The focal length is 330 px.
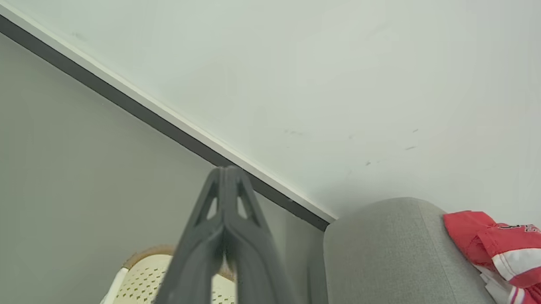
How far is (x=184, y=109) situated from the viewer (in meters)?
0.707

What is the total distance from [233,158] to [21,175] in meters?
0.441

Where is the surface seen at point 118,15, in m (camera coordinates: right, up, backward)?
(-0.283, 0.258, -0.578)

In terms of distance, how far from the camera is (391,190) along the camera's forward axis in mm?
866

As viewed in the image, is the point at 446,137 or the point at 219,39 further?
the point at 446,137

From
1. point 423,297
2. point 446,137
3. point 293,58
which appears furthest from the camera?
point 446,137

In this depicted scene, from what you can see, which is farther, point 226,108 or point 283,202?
point 283,202

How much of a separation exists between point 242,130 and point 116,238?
0.360 metres

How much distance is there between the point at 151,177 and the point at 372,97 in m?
0.488

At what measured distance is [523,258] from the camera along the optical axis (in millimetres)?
520

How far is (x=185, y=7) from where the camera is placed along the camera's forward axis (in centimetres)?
57.6

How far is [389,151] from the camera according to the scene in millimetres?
784

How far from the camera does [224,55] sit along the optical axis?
0.634 metres

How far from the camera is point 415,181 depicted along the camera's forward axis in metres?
0.847

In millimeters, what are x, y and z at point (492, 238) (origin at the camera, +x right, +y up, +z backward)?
(359, -142, -562)

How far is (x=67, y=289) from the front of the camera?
429 millimetres

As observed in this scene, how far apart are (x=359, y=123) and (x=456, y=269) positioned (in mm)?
330

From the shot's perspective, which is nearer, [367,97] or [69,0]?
[69,0]

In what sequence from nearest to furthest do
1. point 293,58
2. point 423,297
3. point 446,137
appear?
point 423,297 → point 293,58 → point 446,137

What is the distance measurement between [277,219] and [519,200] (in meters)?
0.611

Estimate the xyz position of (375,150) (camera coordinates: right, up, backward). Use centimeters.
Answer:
(23.9, 0.3, -78.4)

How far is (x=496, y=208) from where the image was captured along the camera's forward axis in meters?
0.906

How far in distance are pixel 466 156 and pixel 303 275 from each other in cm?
46.6
